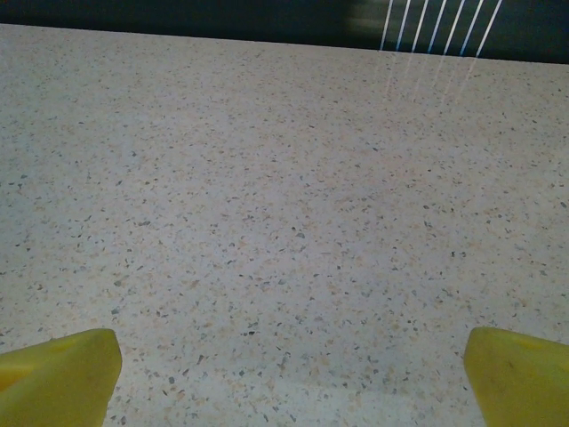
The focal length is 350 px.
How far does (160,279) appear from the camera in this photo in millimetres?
199

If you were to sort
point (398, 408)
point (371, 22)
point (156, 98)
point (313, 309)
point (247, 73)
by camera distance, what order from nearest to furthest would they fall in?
point (398, 408) < point (313, 309) < point (156, 98) < point (247, 73) < point (371, 22)

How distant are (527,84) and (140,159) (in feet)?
1.265

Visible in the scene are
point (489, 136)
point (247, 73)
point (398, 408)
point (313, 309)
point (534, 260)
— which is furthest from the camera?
point (247, 73)

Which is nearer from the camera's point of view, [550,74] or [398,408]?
[398,408]

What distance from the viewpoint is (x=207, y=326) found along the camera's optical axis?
0.597 feet

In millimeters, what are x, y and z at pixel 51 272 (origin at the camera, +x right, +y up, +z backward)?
(-137, -32, -201)

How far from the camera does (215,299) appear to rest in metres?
0.192

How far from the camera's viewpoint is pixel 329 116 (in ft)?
1.017

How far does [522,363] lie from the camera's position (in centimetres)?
7.2

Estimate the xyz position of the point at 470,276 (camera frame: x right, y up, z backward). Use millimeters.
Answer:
(110, -35, -205)

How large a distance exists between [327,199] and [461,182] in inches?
4.08

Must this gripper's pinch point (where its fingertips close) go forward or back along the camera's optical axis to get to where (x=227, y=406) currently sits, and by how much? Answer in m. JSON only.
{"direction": "forward", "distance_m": 0.065}

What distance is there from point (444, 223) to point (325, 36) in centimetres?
29.2

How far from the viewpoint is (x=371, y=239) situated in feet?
0.726

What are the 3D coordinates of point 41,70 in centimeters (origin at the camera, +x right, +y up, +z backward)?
(-25.2, 15.1, -35.5)

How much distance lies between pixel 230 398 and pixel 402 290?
0.108 m

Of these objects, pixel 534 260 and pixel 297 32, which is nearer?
pixel 534 260

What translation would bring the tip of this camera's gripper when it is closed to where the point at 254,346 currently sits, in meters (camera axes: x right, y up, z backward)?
(-0.017, -0.031, -0.083)

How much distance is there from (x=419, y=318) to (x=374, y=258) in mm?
42

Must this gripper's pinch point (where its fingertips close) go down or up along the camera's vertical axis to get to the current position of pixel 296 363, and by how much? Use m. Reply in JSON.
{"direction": "down", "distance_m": 0.037}

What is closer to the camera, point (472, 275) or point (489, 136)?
point (472, 275)

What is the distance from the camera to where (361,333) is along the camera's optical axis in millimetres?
181

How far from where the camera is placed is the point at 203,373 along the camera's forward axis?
0.166 meters

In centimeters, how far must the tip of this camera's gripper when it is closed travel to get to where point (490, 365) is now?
4.9

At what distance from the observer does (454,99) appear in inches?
13.17

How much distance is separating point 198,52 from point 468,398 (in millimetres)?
397
